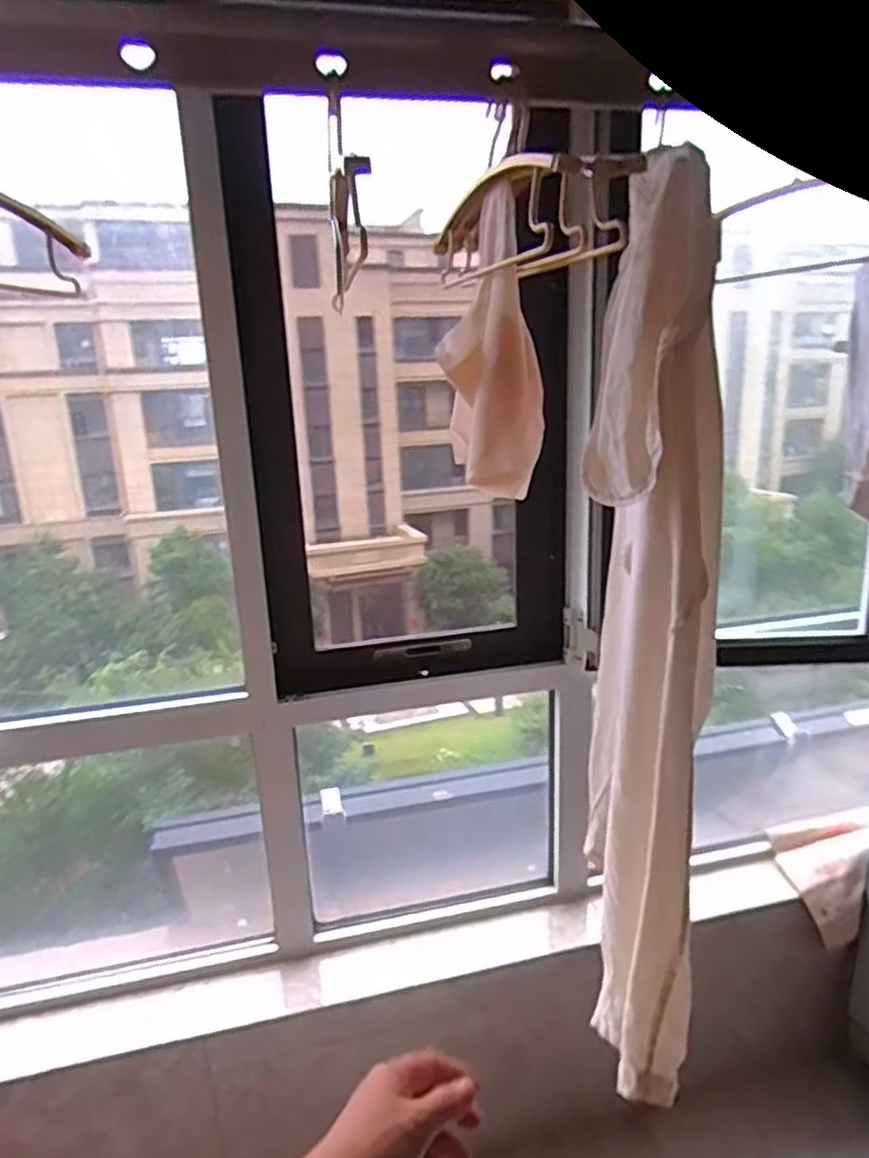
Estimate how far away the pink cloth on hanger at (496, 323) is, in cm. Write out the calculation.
Endpoints: (483, 198), (527, 493)
Real size ≈ 29.4 cm
Size in the image = √((527 - 483)² + (493 - 198)²) = 298 px
Focal length ≈ 710 px
Depth = focal length × real size / size in the image = 710 × 29.4 / 298 = 70.0 cm
